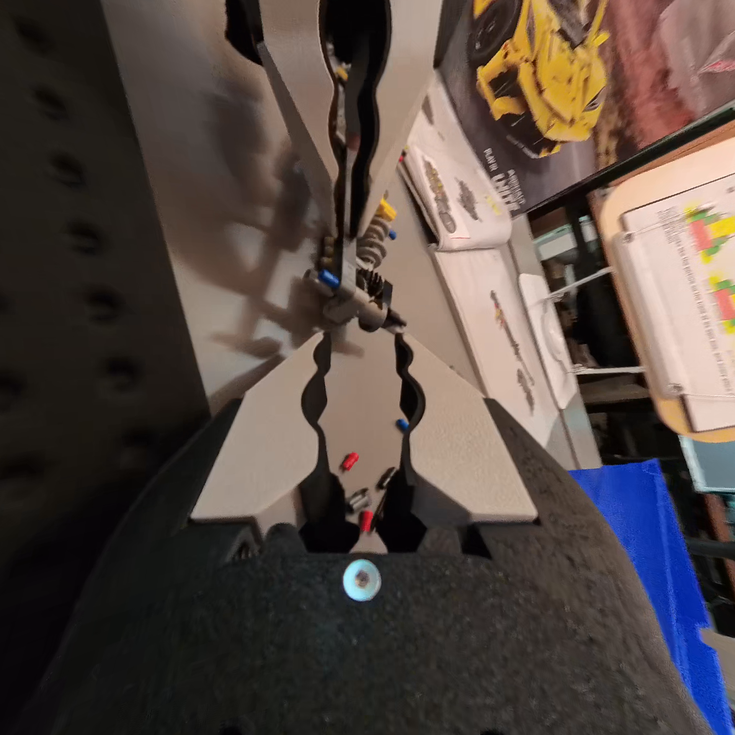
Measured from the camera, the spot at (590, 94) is 14 inches away.
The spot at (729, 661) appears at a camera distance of 117 inches.
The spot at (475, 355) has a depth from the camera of 12 inches.
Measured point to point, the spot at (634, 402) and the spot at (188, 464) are 87 inches apart.
